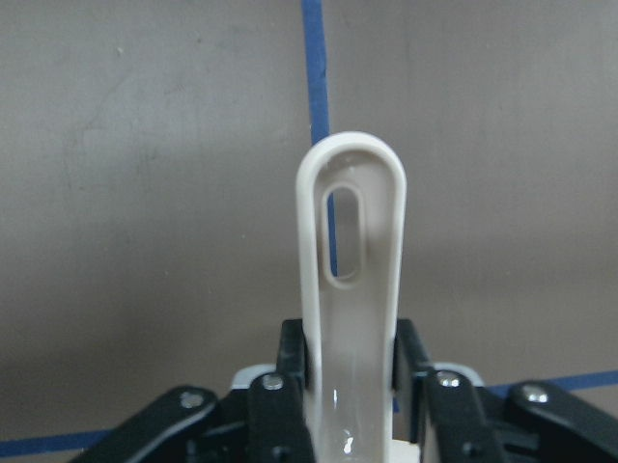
Quick check: how far is point <597, 222> from point <424, 300>? In cm, please. No need to be exact. Answer in JSON.
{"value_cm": 11}
does point <339, 180> sit further than 18 cm away from the lens
Answer in JSON.
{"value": false}
please estimate depth for point <424, 300>
In cm, please. No need to be exact. Answer in JSON.
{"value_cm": 26}
